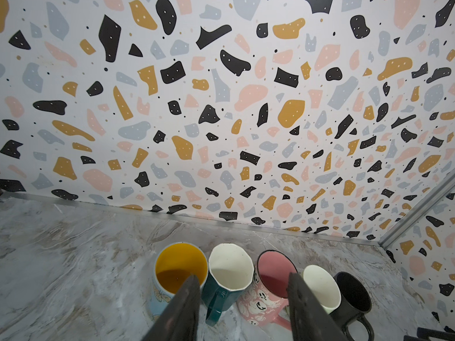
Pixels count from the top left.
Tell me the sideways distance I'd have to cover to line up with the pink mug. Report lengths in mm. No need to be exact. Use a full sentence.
For the fingers to line up with the pink mug, the hand should shift 34 mm to the right.

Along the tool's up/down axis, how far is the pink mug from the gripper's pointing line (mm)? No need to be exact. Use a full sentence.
In the gripper's frame, the pink mug sits relative to its pointing line, up or down, at 252 mm down.

